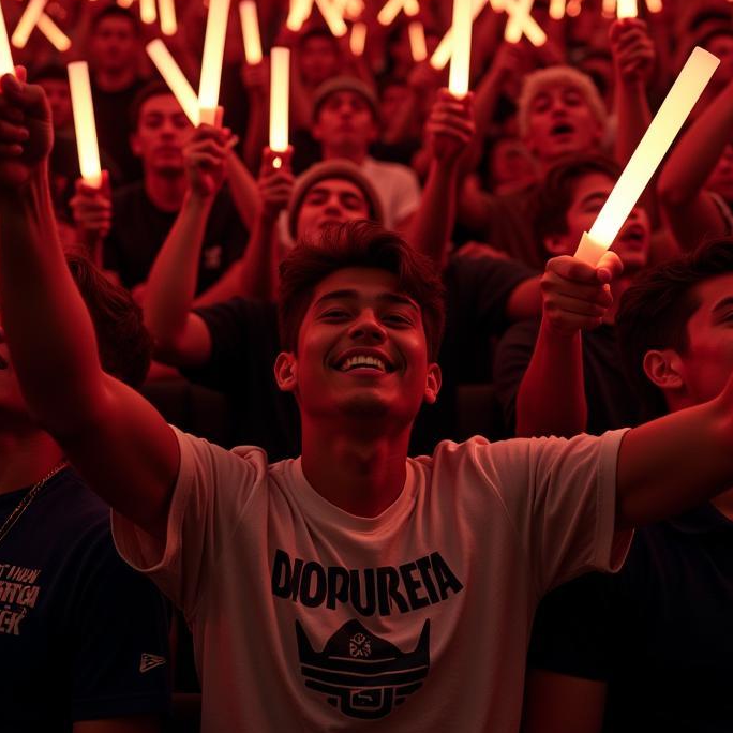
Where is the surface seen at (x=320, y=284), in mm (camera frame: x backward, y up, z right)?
(-1728, 116, -64)

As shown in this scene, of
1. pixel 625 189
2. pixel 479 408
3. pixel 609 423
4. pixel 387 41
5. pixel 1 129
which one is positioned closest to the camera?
pixel 1 129

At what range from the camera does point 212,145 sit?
8.09 ft

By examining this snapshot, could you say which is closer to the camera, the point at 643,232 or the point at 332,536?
the point at 332,536

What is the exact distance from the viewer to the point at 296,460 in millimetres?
1701

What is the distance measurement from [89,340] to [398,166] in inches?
119

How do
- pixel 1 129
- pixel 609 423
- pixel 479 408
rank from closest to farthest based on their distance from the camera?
1. pixel 1 129
2. pixel 609 423
3. pixel 479 408

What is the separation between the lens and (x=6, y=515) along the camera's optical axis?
1704 mm

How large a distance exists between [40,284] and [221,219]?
2501 mm

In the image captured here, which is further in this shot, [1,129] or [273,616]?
[273,616]

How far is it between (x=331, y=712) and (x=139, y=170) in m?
3.38

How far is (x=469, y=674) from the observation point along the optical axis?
5.02ft

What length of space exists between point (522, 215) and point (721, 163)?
23.9 inches

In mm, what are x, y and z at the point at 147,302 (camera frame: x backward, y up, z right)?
(-2626, 136, -468)

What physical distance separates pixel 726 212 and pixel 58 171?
209cm

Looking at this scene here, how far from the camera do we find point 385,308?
1.69 m

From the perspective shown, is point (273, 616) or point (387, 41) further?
point (387, 41)

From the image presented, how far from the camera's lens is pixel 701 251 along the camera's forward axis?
73.5 inches

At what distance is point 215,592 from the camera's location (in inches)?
61.1

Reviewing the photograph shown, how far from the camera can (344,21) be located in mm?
6427

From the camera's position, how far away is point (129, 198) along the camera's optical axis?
12.3 ft

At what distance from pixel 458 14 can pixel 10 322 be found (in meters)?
1.20

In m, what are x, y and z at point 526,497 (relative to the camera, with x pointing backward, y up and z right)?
(-1.59, -0.17, 0.21)
